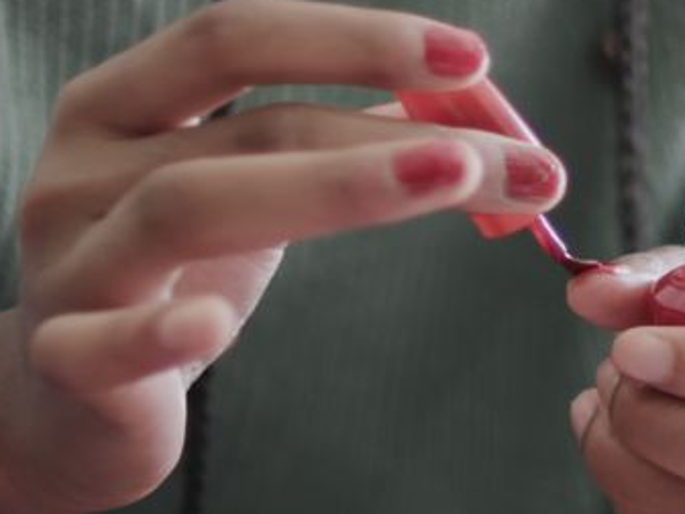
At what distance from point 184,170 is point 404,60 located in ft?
0.20

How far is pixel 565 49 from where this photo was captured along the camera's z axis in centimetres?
77

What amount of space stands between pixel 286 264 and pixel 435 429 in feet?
0.36

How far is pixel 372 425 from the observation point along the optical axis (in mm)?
753

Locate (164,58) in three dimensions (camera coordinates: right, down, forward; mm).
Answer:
(-45, -51, 422)

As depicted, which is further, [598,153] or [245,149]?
[598,153]

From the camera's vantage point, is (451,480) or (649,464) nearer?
(649,464)

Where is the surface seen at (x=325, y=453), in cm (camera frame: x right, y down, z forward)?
(-1, 9, 75)

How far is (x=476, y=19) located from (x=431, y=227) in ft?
0.33

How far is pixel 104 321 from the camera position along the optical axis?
385 mm

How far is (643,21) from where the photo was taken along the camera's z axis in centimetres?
71

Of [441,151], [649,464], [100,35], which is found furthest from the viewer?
[100,35]

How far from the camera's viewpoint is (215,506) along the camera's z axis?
733 millimetres

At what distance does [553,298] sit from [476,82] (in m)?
0.36

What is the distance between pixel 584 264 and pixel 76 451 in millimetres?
150

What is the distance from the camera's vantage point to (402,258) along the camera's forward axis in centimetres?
75

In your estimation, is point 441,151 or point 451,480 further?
point 451,480

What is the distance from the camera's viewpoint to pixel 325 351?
744 millimetres

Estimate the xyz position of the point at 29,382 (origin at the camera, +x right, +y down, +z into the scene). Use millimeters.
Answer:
(-83, 34, 449)

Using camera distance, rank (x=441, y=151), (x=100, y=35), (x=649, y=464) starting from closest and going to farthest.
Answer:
(x=441, y=151), (x=649, y=464), (x=100, y=35)

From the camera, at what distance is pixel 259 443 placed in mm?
737

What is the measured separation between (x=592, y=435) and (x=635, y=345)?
0.23ft

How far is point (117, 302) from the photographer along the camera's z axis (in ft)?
1.33
